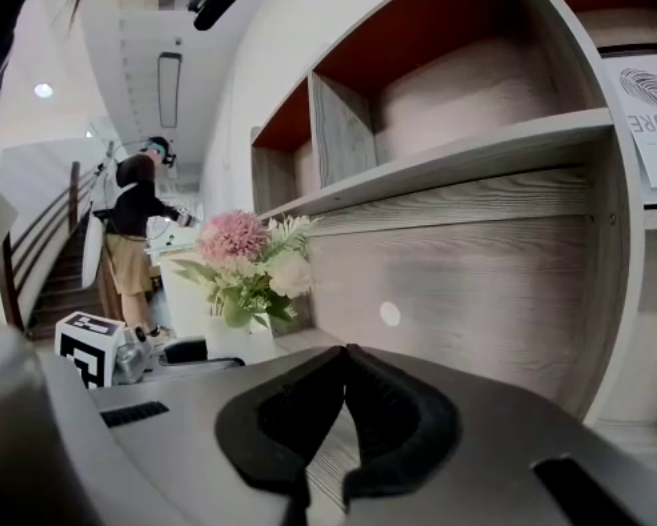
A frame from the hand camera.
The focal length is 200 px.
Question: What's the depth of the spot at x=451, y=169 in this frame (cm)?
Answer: approx. 15.7cm

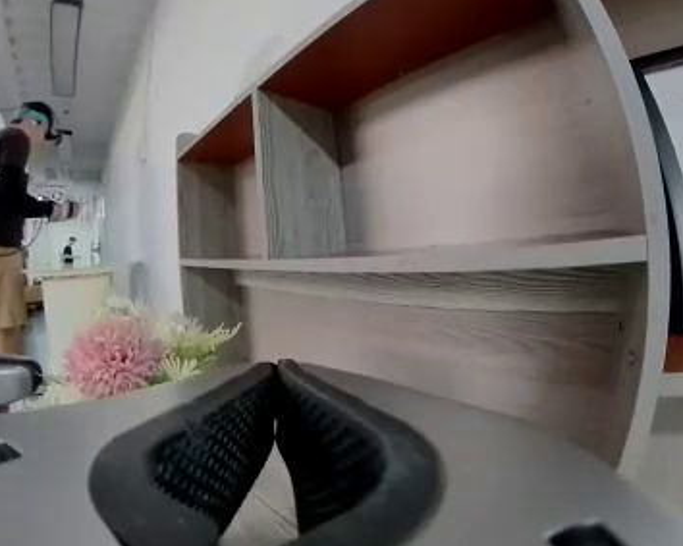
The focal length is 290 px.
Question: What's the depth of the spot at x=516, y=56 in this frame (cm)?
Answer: approx. 21.9cm

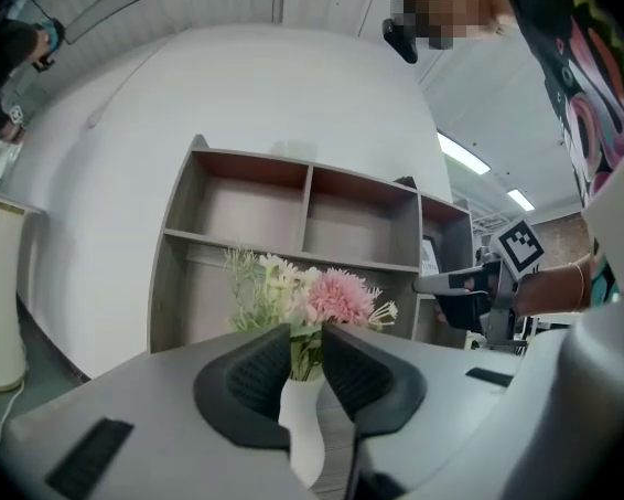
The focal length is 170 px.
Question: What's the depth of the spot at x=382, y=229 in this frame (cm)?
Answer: approx. 51.2cm

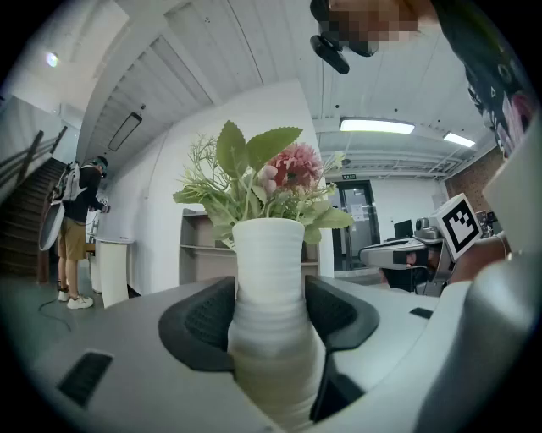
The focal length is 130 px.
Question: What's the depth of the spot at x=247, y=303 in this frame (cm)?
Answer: approx. 7.0cm

